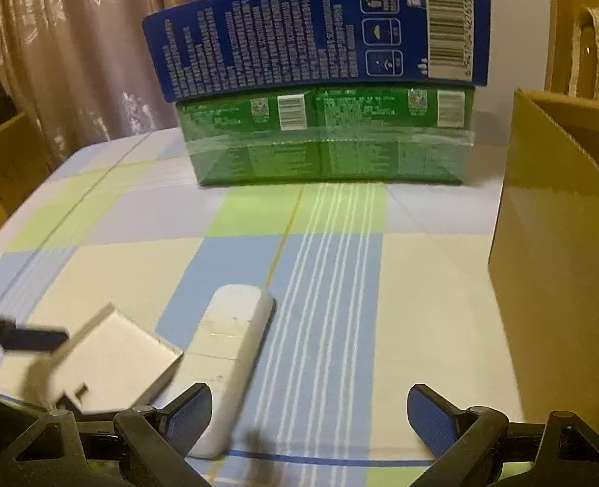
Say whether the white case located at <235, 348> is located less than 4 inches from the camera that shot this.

No.

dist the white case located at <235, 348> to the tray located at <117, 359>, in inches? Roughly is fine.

4

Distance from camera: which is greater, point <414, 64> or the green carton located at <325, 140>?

green carton located at <325, 140>

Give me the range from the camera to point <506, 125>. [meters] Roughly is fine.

0.43

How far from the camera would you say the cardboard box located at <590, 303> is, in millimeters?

101

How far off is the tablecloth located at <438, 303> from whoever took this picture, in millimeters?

226

